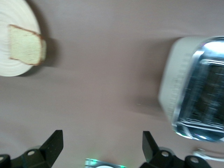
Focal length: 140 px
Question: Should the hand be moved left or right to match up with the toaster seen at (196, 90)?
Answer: right

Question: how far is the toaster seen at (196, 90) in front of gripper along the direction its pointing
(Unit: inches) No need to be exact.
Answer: 5

